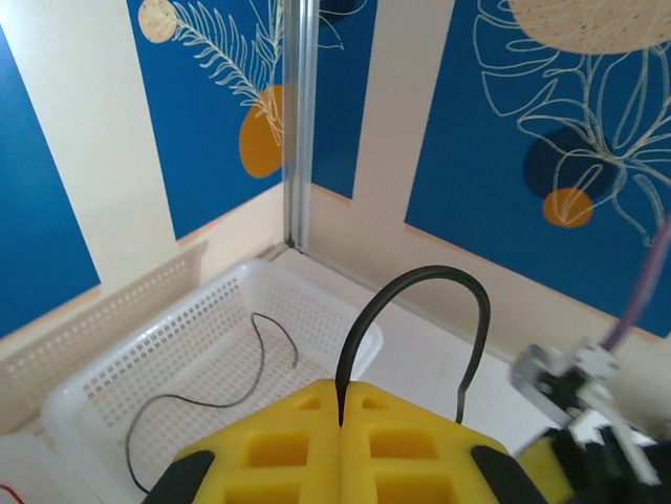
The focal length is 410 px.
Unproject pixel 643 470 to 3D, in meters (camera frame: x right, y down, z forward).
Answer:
(0.163, 0.116, 0.217)

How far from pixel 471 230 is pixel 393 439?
0.63 meters

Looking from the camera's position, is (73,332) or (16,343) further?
(73,332)

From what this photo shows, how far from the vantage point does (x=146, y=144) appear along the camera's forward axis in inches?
20.93

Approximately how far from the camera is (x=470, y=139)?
1.962 feet

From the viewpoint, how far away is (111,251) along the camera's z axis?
1.826 ft

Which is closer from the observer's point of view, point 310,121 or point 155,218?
point 155,218

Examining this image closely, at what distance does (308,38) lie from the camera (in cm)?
65.4

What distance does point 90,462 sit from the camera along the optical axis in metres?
0.41

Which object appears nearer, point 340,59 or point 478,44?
point 478,44

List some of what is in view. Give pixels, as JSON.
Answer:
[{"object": "black cable", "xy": [430, 271]}]

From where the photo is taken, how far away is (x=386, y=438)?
7.1 centimetres

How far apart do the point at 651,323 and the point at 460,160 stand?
1.150 ft

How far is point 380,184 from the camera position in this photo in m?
0.73

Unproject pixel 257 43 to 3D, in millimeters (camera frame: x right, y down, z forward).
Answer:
(-117, -310, 612)

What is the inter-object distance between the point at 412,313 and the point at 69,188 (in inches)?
23.21

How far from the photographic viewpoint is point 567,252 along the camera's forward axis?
59.1 cm

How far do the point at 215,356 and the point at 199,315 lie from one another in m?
0.07
